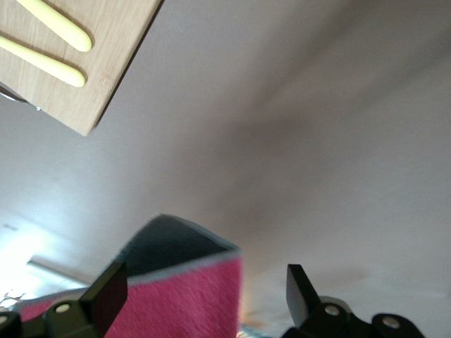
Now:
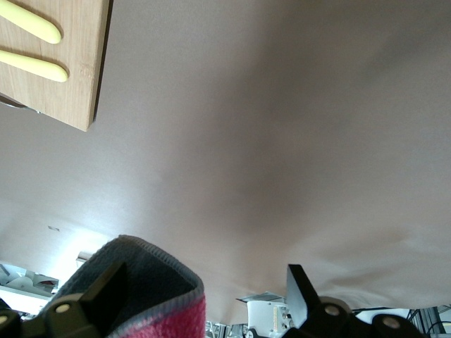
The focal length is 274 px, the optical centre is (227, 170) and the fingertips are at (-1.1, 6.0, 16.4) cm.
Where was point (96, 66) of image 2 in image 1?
[117, 79]
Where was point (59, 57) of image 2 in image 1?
[82, 64]
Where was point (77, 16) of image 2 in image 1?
[113, 32]
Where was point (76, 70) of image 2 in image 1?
[95, 79]
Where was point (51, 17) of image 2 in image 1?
[87, 28]
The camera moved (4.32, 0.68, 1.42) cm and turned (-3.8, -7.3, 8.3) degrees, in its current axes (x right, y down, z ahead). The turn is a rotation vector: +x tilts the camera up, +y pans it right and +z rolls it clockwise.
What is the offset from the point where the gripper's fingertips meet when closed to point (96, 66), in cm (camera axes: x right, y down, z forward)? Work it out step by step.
In image 1: (117, 79)
Lens distortion: small
Corrected for the turn = (117, 79) rotated by (3.8, 7.3, -8.3) degrees = (141, 77)
Disparity in x = 141 - 96 = 45 px
Pixels from centre = 141 - 227 = -86 px
Depth = (focal length · move right - pixels from centre · move ahead) / disparity = (274 · 4.32 - (-86) · 1.42) / 45 = (1183.68 - (-122.12)) / 45 = 1305.8 / 45 = 29.0 cm
Right of the camera ≈ -14.0 cm
Down from the camera ≈ -11.1 cm
Offset = (right, down, depth) - fingertips = (-14.0, -11.1, 29.0) - (-1.1, 6.0, 16.4) = (-12.9, -17.1, 12.6) cm
Between the fingers? no
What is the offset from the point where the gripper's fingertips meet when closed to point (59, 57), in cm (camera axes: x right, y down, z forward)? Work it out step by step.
In image 1: (82, 64)
Lens distortion: small
Corrected for the turn = (82, 64) rotated by (3.8, 7.3, -8.3) degrees = (107, 69)
Disparity in x = 107 - 59 = 48 px
Pixels from centre = 107 - 227 = -120 px
Depth = (focal length · move right - pixels from centre · move ahead) / disparity = (274 · 4.32 - (-120) · 1.42) / 48 = (1183.68 - (-170.4)) / 48 = 1354.08 / 48 = 28.2 cm
Right of the camera ≈ -17.6 cm
Down from the camera ≈ -11.7 cm
Offset = (right, down, depth) - fingertips = (-17.6, -11.7, 28.2) - (-1.1, 6.0, 16.4) = (-16.5, -17.7, 11.8) cm
Between the fingers? no
